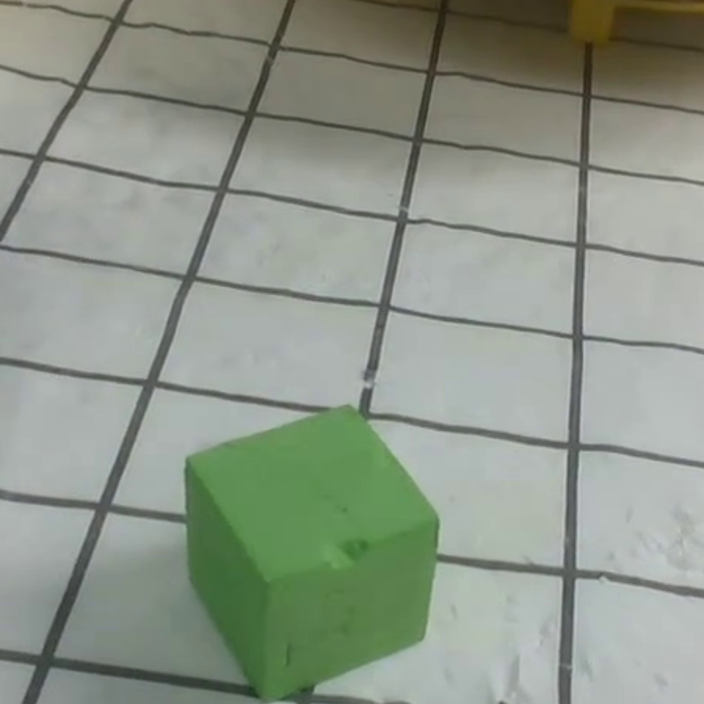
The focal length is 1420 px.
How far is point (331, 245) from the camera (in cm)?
36.3
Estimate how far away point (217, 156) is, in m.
0.386
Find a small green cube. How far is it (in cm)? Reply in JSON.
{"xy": [308, 508], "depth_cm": 24.6}
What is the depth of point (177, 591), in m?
0.277
